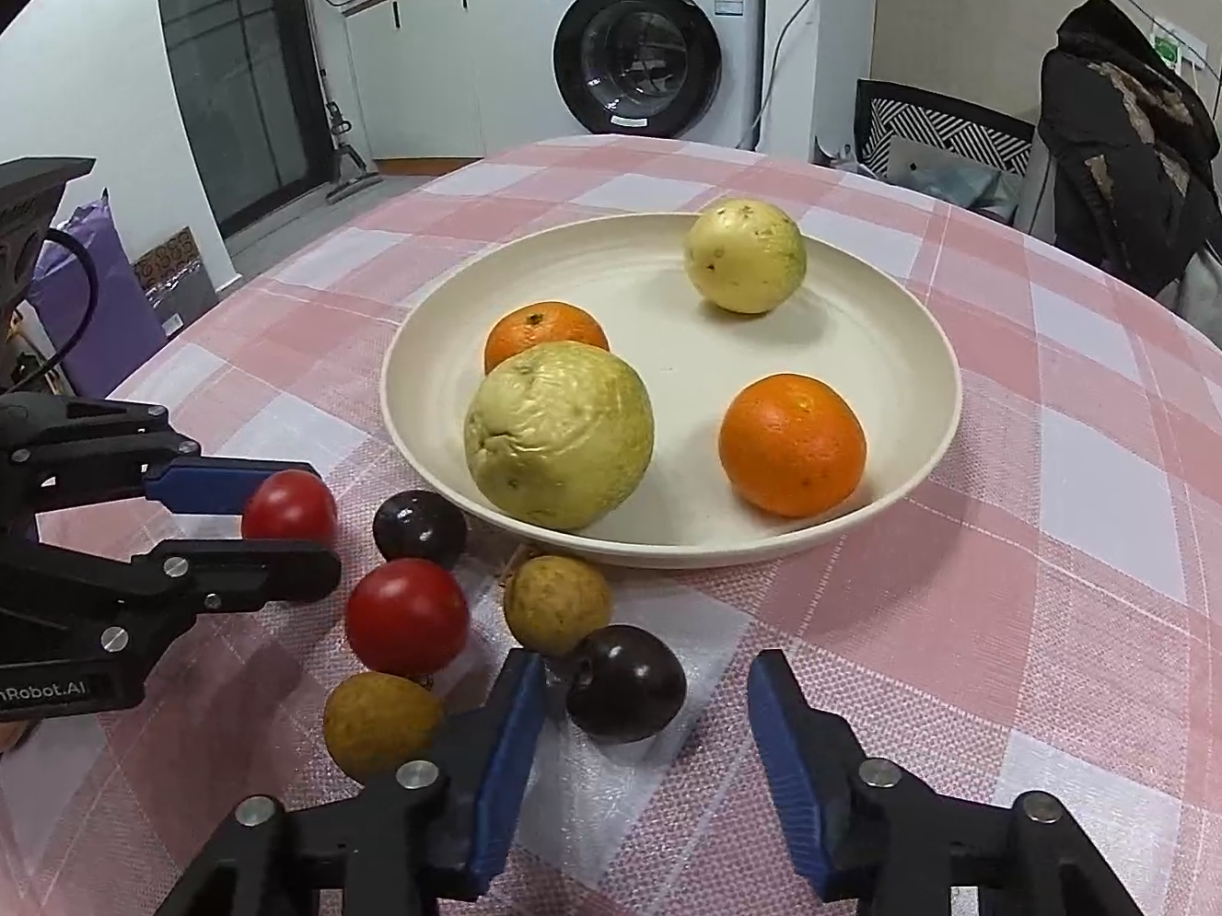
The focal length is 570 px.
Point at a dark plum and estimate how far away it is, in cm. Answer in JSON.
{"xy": [626, 682], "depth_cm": 10.9}
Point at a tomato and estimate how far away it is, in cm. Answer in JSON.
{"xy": [290, 507], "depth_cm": 13.4}
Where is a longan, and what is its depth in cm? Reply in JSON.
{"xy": [382, 724], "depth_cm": 10.1}
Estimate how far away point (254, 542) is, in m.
0.122
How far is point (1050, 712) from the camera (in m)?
0.117
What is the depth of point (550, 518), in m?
0.130
